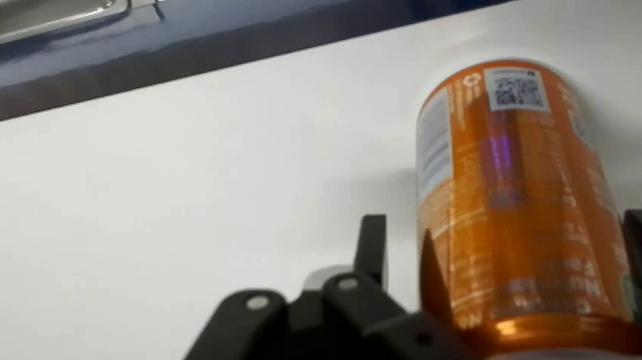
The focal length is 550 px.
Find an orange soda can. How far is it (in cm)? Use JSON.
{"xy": [520, 194], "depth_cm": 13.9}
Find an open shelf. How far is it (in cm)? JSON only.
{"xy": [181, 216], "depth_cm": 22.9}
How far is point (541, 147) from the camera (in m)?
0.151
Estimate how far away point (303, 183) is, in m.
0.214
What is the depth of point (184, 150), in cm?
20.4
